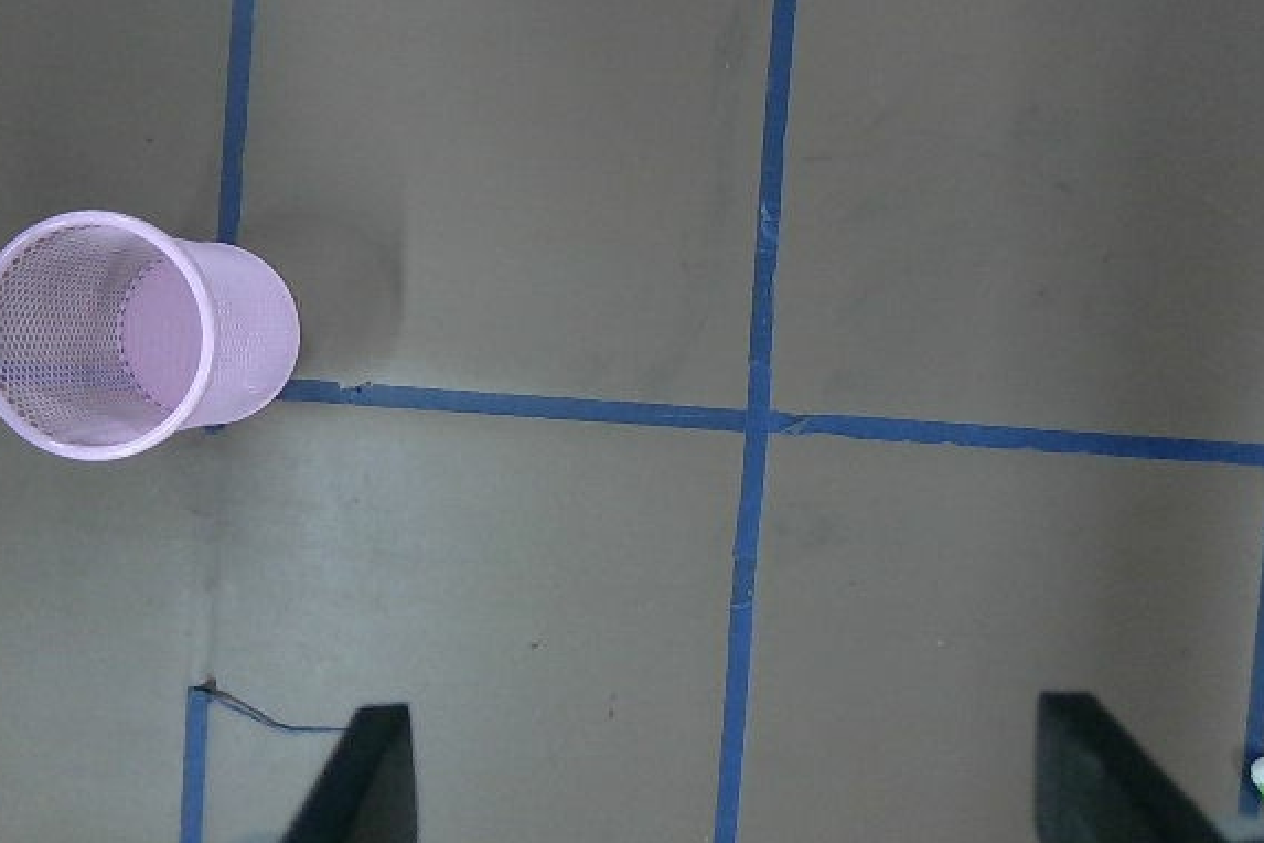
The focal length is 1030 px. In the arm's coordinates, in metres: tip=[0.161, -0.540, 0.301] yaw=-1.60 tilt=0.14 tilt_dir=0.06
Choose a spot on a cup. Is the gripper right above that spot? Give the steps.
Cup: at (122, 334)
Going straight down, the gripper lands at: (681, 499)
Gap right in the picture ≈ -0.252 m
Gap up in the picture ≈ 0.082 m
Picture right, in the arm's axes = (cos(yaw), sin(yaw)) = (cos(-1.60), sin(-1.60)) = (-0.029, -1.000)
Picture up, in the arm's axes = (-sin(yaw), cos(yaw)) = (1.000, -0.029)
Move = gap right × picture right + gap up × picture up = -0.252 × (-0.029, -1.000) + 0.082 × (1.000, -0.029) = (0.089, 0.250) m
Goal = tip + move = (0.161, -0.540) + (0.089, 0.250) = (0.250, -0.290) m
Length of the move = √(0.089² + 0.250²) = 0.265 m
Lined up (within 0.02 m)? 0.265 ≥ 0.02, so no
